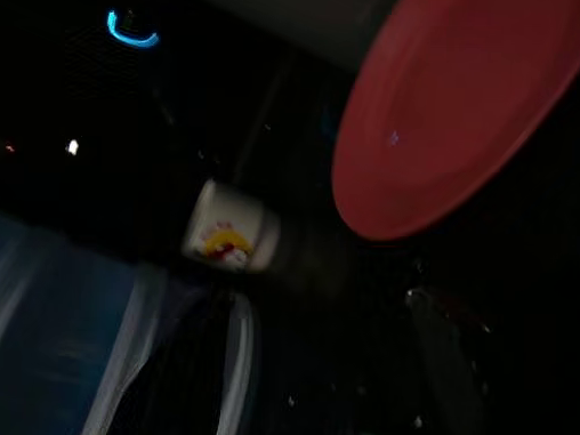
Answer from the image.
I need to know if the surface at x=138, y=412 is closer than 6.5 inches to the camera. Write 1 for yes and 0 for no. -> 1
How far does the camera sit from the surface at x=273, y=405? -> Around 13.4 inches.
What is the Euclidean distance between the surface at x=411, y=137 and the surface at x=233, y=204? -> It's about 8.6 inches.
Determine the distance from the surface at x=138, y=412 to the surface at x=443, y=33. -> Close to 12.3 inches.
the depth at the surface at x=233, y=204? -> 18.4 inches or so.
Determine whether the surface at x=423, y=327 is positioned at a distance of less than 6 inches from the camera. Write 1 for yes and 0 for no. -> 1
